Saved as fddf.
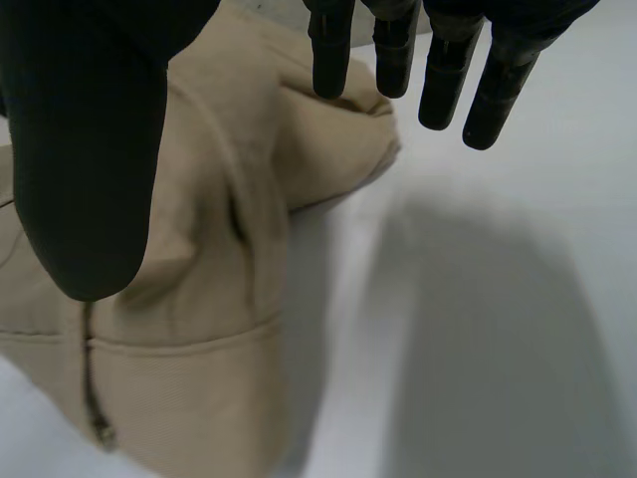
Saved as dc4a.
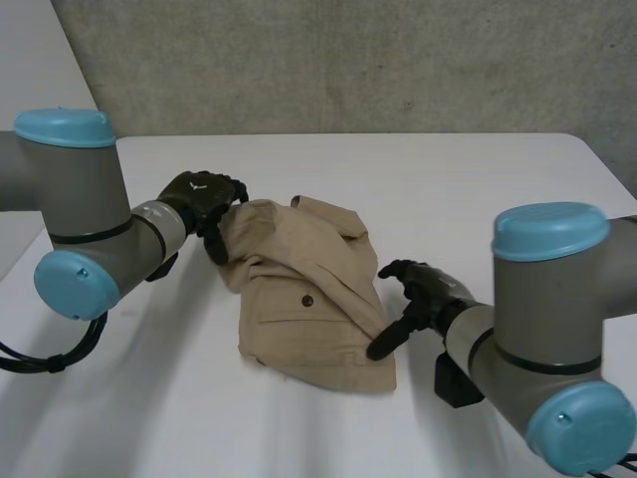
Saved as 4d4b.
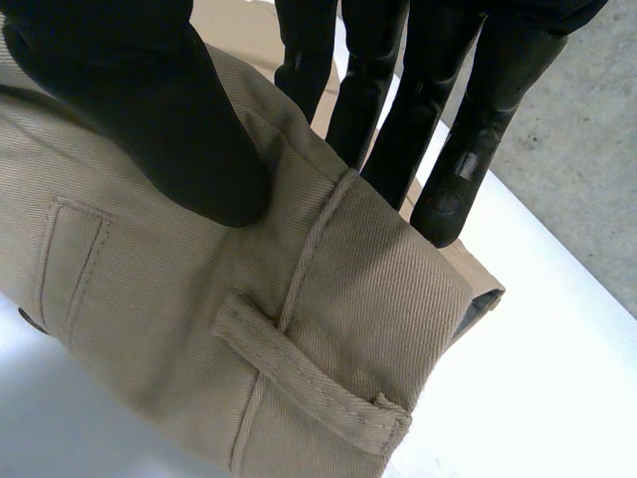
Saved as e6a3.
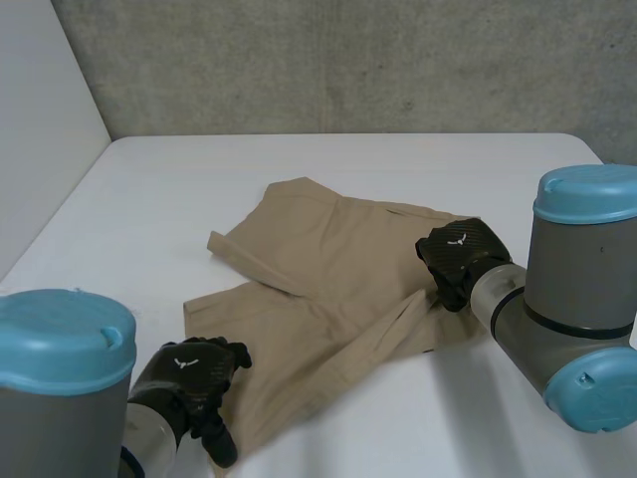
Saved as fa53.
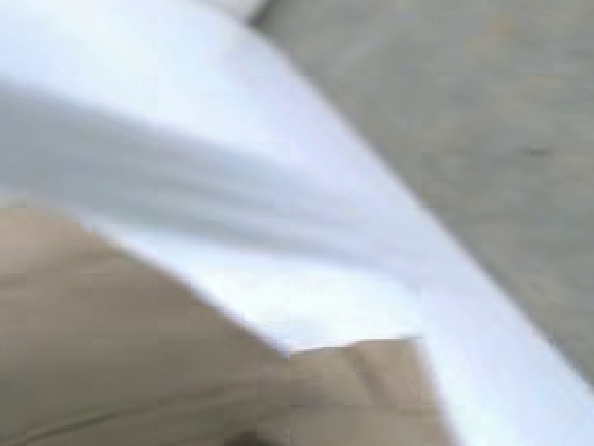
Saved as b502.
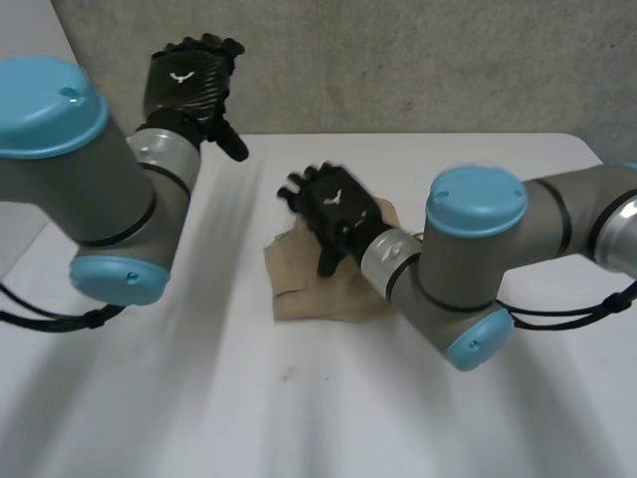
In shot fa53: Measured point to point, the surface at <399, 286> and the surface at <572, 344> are 17.2 cm apart.
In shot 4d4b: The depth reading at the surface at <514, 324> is 44.7 cm.
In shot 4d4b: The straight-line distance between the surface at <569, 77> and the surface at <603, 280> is 30.4 cm.
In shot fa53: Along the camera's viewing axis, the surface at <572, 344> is 61.8 cm out.
